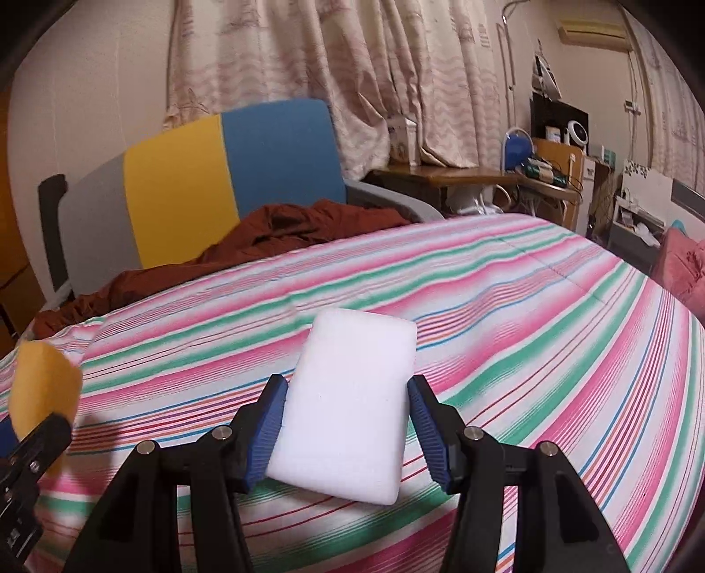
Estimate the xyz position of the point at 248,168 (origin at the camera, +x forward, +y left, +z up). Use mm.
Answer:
(746, 312, 448)

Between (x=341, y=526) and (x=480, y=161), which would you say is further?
(x=480, y=161)

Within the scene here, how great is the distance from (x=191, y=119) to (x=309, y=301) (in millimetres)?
1041

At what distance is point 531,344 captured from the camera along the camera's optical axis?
0.190 metres

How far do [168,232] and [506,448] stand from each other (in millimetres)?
951

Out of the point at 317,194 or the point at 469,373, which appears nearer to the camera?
the point at 469,373

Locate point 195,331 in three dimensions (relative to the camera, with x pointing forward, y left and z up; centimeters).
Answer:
(25.0, 15.6, -2.4)

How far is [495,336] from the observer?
0.674ft

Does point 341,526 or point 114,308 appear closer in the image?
point 341,526

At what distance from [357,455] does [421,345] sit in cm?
12.7

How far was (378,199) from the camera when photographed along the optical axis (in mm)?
702

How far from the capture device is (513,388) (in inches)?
6.25

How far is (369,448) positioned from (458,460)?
4.4 cm

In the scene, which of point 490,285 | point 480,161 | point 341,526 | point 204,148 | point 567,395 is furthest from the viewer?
point 480,161

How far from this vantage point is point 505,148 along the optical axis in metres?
1.241

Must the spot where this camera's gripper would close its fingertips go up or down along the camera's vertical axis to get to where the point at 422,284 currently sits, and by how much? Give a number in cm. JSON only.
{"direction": "up", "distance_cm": 6.2}

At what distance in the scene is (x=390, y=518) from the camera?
0.342 feet

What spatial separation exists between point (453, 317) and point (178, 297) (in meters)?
0.333

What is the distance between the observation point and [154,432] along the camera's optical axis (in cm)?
15.0

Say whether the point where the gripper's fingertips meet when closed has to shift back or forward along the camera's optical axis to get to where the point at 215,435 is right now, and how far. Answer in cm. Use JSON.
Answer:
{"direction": "back", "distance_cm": 5.6}

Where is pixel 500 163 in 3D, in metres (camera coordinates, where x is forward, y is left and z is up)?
(1.222, -0.896, 0.843)

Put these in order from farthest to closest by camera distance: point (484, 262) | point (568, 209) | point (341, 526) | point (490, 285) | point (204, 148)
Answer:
1. point (568, 209)
2. point (204, 148)
3. point (484, 262)
4. point (490, 285)
5. point (341, 526)

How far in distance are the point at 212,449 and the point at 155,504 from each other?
27mm

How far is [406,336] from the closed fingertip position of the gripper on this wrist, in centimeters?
4.0

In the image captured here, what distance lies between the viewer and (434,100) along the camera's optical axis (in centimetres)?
87.7

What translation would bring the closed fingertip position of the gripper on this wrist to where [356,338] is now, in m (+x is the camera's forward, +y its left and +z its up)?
(0.012, -0.004, 0.021)

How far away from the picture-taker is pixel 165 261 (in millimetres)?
750
